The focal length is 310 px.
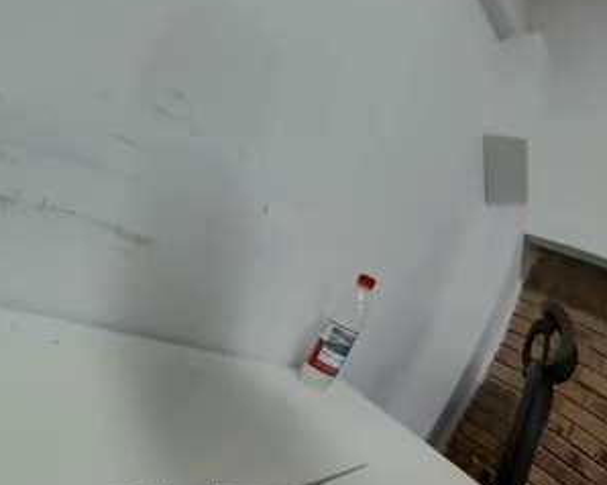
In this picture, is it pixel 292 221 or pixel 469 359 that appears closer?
pixel 292 221

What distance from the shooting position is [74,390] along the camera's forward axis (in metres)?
0.205

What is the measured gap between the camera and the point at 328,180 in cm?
62.1

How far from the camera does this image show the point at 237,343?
0.528 meters

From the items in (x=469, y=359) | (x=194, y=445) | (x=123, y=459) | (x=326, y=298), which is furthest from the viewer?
(x=469, y=359)

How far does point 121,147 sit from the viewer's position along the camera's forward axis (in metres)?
0.363

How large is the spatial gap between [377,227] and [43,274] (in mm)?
667

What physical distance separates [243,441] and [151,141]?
0.398 meters

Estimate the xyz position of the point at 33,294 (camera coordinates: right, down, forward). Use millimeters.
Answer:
(-341, 49, 291)

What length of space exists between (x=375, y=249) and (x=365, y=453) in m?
0.462

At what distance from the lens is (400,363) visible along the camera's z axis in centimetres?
97.5

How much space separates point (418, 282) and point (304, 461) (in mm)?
722

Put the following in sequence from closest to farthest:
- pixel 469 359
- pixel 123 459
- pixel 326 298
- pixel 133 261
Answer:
pixel 123 459
pixel 133 261
pixel 326 298
pixel 469 359

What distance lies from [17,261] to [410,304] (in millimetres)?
941

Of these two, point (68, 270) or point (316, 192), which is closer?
point (68, 270)

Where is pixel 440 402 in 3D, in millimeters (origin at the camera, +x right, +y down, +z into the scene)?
(492, 496, 970)

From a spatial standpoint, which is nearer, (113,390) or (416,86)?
(113,390)

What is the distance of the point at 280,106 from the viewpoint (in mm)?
526

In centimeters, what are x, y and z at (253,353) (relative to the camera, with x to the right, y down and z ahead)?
(-8.8, 20.9, 55.8)

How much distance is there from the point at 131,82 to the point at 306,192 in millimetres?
339

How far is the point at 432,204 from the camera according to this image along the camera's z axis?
2.985 feet

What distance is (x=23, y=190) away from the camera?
0.280m

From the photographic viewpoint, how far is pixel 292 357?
24.85 inches
